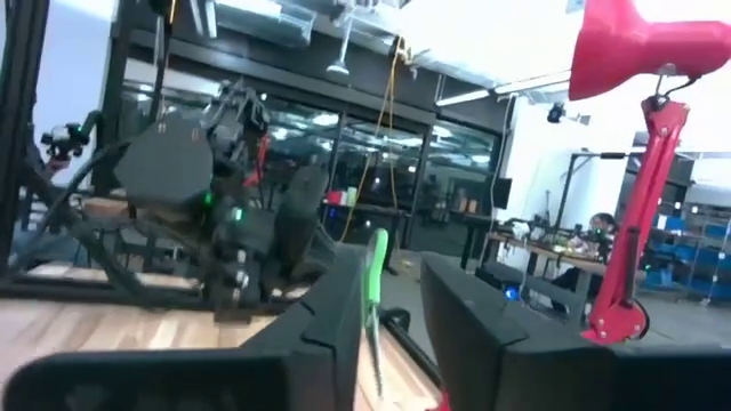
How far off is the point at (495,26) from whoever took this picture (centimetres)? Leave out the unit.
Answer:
368.7
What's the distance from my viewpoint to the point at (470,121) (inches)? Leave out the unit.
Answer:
201.1
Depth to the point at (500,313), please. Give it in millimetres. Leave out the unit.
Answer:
70
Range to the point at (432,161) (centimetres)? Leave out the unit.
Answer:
503.1
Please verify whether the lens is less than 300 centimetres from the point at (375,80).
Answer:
no
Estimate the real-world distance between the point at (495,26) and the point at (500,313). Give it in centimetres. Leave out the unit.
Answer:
423.2
